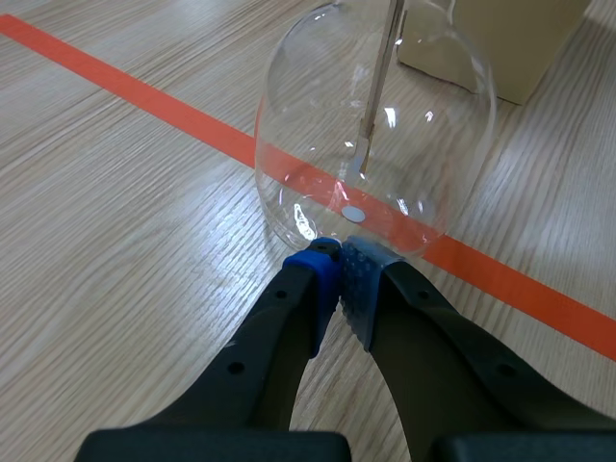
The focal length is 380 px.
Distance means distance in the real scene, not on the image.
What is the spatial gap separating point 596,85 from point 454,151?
145mm

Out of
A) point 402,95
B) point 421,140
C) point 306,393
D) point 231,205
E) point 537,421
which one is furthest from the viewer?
point 402,95

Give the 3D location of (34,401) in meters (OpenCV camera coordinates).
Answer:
(-0.103, 0.060, 0.138)

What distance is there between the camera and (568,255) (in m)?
0.187

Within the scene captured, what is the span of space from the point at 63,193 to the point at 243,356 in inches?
6.79

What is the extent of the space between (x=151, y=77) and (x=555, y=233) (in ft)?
0.855

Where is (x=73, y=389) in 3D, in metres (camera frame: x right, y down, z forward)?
(-0.090, 0.057, 0.141)

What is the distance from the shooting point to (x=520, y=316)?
0.167m

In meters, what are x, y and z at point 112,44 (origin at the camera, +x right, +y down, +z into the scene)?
(-0.143, -0.139, 0.268)

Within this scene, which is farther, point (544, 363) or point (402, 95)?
point (402, 95)

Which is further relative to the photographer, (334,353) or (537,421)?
(334,353)

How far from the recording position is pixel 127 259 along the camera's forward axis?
173 millimetres

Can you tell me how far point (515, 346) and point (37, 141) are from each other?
26.7 centimetres

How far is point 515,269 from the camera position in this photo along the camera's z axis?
181mm

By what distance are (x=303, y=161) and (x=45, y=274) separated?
0.444ft

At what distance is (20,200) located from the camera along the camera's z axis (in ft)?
0.616

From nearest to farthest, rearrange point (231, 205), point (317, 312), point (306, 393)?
point (317, 312) → point (306, 393) → point (231, 205)

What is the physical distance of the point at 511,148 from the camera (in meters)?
0.231

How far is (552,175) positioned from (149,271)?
0.225 metres

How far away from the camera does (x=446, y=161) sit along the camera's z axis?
0.220 m

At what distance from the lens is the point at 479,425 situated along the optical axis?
64mm

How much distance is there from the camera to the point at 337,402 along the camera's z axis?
0.470ft

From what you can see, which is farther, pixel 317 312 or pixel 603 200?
pixel 603 200
